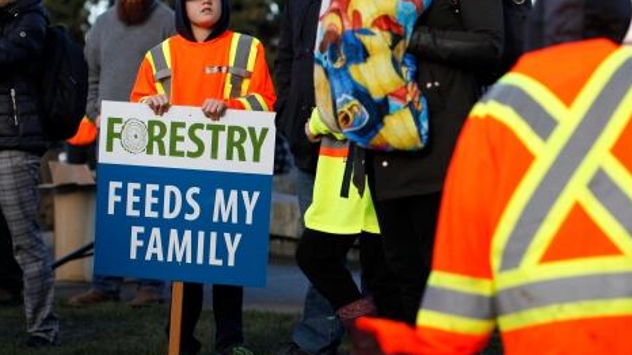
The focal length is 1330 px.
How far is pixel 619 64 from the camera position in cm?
316

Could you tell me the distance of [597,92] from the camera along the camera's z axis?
10.3 ft

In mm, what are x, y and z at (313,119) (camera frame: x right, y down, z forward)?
(-9, -249, 5753)

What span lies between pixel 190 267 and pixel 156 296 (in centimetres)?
253

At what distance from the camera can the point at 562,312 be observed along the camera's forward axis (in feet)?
10.1

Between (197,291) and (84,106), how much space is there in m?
1.48

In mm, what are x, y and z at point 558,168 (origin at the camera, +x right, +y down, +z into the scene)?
(573, -21, 3130)

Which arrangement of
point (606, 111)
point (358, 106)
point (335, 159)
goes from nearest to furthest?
1. point (606, 111)
2. point (358, 106)
3. point (335, 159)

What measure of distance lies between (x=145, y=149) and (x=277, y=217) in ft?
18.2

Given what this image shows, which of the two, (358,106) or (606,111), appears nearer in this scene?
(606,111)

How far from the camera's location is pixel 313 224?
19.5 ft

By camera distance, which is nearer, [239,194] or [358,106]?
[358,106]

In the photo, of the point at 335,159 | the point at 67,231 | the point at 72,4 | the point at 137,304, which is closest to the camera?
the point at 335,159

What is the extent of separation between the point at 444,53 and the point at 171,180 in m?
2.01

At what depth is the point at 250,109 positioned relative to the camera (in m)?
6.45

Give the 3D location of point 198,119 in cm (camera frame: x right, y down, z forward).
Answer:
(-56, -28, 641)

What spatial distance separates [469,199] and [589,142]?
0.32m

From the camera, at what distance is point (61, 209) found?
1037 centimetres

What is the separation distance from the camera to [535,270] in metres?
3.13

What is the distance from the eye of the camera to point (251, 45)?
258 inches

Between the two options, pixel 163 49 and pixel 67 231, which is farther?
pixel 67 231

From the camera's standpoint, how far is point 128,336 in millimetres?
7603

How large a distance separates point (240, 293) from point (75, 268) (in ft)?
13.2
